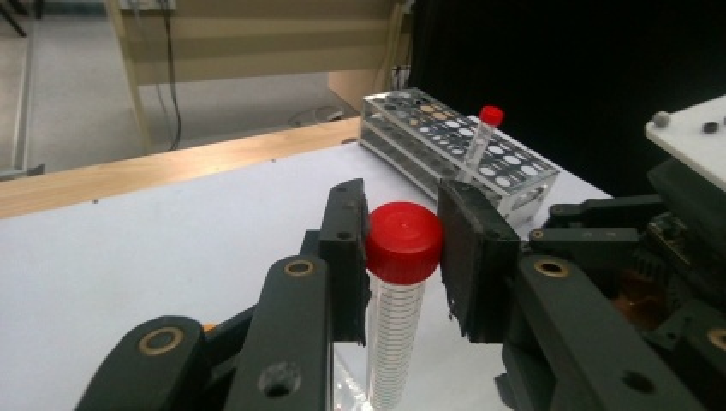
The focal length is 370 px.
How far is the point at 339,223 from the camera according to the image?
0.086 m

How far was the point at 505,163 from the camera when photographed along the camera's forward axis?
0.418 m

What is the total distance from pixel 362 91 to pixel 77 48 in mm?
1981

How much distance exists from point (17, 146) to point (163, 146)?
0.583m

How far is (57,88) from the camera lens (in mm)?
2005

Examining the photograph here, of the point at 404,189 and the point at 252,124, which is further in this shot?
the point at 252,124

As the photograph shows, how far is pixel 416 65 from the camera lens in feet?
5.034

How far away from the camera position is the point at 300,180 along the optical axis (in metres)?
0.463

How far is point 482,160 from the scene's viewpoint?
1.359 ft

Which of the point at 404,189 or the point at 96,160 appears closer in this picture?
the point at 404,189

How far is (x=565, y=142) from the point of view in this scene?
3.665 ft

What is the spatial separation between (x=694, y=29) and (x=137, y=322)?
112.6 cm

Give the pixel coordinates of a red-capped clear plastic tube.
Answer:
(401,298)

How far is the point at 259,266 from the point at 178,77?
1.360m

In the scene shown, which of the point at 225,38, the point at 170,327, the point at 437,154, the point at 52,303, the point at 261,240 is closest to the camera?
the point at 170,327

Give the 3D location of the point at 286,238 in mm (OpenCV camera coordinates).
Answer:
(-78, 34, 381)

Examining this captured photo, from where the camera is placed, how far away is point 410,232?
0.330 ft

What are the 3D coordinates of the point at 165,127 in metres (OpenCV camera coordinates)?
(-0.894, -0.353, 1.675)
